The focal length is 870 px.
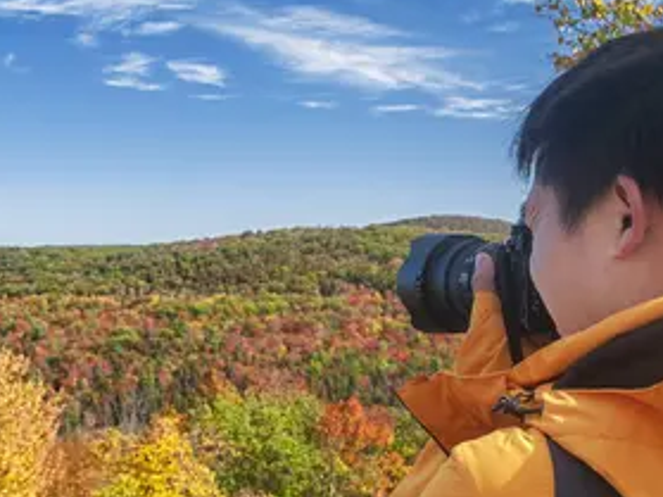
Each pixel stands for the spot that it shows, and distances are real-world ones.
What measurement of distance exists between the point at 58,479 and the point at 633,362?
2817cm

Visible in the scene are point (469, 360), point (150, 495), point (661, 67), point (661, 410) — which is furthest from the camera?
point (150, 495)

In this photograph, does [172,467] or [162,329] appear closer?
[172,467]

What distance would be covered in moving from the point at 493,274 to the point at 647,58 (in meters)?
0.42

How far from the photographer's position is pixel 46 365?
2476 inches

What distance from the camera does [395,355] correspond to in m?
58.7

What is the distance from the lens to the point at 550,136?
1172mm

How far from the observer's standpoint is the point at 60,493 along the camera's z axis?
2560cm

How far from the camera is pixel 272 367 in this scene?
60.8 m

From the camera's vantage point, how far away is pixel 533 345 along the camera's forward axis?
4.35 ft

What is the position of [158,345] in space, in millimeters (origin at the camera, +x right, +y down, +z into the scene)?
(-13031, 7380, 66917)

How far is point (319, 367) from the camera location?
5849cm

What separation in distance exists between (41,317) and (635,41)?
79.3 meters

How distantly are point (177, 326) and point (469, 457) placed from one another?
71.3m

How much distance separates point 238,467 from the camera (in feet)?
82.7

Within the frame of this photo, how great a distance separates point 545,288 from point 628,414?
1.04ft

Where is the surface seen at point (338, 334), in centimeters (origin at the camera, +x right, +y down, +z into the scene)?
(61, 648, 6618)

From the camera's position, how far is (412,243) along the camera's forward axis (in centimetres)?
181

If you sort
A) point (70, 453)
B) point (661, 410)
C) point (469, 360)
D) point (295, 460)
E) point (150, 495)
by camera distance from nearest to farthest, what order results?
point (661, 410) < point (469, 360) < point (150, 495) < point (295, 460) < point (70, 453)

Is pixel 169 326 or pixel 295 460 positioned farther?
pixel 169 326

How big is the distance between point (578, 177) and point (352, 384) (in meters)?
54.8

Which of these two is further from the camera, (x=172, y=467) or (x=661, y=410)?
(x=172, y=467)

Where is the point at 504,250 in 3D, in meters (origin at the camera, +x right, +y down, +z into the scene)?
(0.28, 0.00, 1.40)
